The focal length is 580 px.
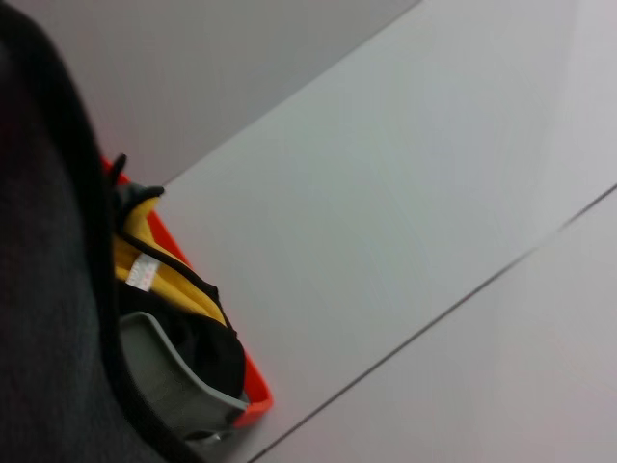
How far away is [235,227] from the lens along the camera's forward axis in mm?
751

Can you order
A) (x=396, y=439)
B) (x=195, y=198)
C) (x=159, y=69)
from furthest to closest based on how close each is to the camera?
(x=195, y=198) > (x=159, y=69) > (x=396, y=439)

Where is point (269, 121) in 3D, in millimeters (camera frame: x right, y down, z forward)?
(-63, -156, 807)

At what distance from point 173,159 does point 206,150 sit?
0.048 m

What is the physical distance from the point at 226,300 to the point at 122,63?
297mm

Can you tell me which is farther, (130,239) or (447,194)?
(447,194)

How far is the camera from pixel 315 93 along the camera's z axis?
0.805 metres

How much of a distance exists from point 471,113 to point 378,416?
0.381m

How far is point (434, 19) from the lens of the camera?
0.806m

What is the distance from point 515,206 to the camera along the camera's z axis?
0.662m

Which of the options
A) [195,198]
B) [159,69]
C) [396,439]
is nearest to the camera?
[396,439]

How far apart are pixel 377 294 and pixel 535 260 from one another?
174mm

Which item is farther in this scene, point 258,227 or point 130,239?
point 258,227

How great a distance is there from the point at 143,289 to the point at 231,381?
0.117 m

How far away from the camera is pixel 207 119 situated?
2.535 feet

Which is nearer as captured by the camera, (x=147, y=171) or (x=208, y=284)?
(x=208, y=284)

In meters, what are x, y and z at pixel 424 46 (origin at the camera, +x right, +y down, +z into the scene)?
(0.147, -0.252, 0.791)

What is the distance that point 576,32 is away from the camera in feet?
2.426

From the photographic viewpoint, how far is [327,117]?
2.569ft

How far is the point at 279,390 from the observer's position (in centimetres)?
65.0

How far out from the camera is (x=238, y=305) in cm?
70.5

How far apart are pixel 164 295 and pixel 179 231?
249mm

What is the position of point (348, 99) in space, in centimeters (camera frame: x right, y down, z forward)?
(4.5, -18.0, 78.6)
